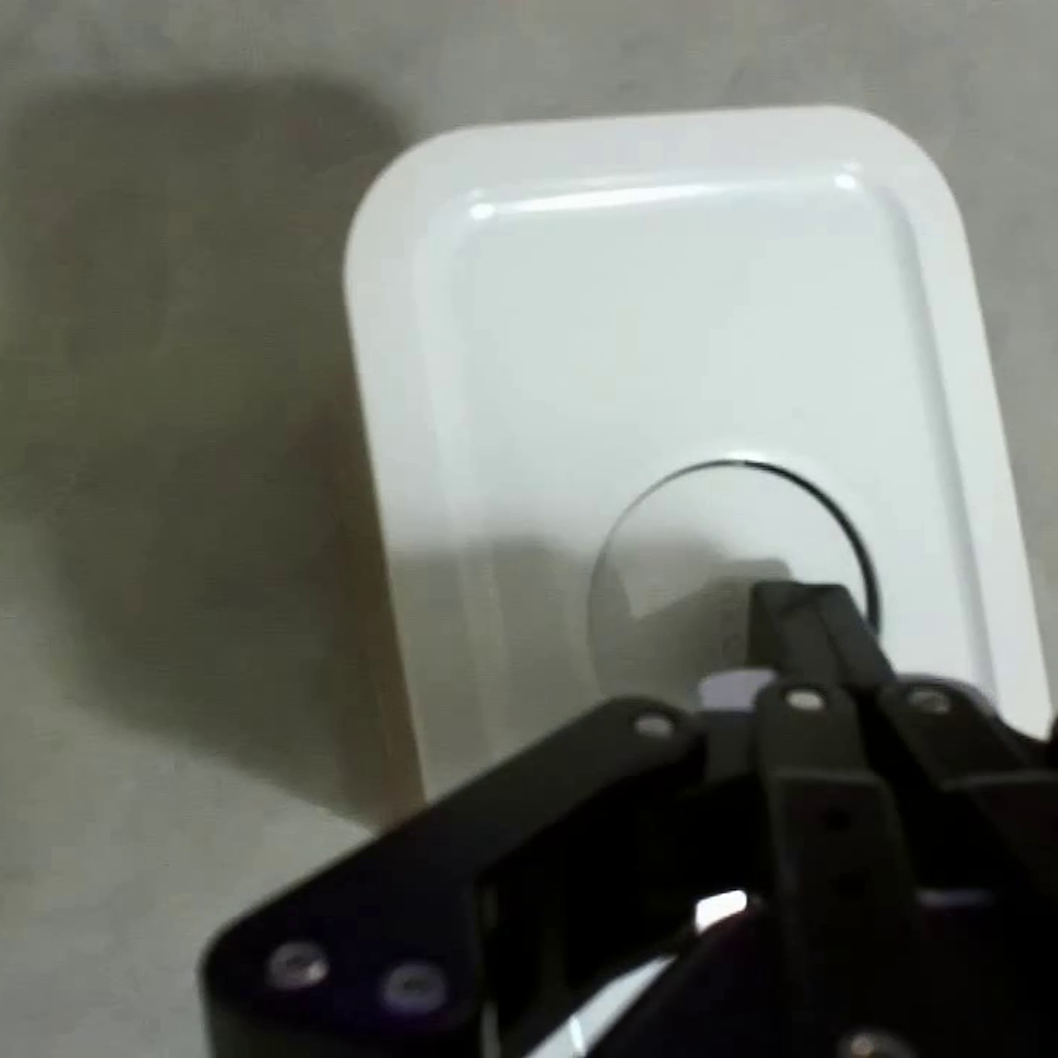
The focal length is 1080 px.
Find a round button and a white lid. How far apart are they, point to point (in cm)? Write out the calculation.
Round button: at (729, 526), depth ≈ 17.4 cm
White lid: at (664, 291), depth ≈ 17.4 cm
Offset in the image plane ≈ 3.9 cm
Depth offset = 17.4 - 17.4 = 0.0 cm
Straight-line distance = sqrt(offset in the image plane^2 + depth offset^2) = sqrt(3.9^2 + 0.0^2) = 3.9 cm
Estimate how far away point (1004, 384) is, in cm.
37.9
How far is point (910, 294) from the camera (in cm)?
18.4
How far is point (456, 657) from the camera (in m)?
0.16
